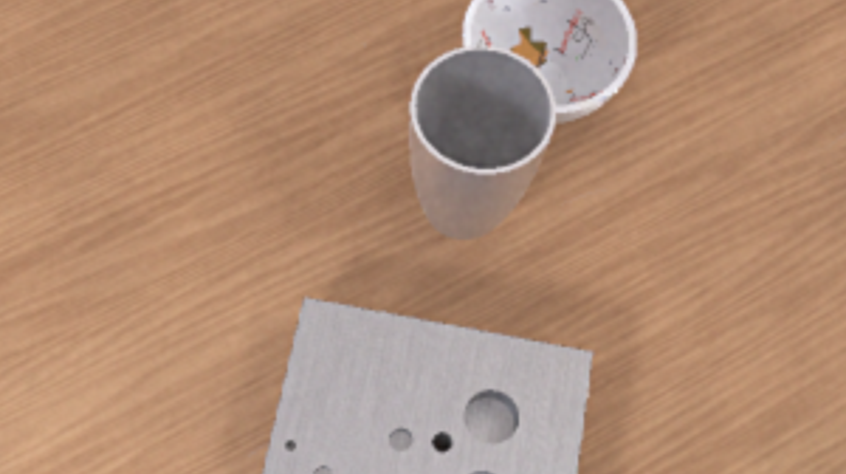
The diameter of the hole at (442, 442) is 0.4 in.
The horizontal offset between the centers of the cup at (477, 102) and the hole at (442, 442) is 5.3 in.
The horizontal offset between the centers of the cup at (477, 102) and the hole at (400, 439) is 5.4 in.
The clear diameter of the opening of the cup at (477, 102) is 2.3 in.
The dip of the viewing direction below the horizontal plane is 66°.
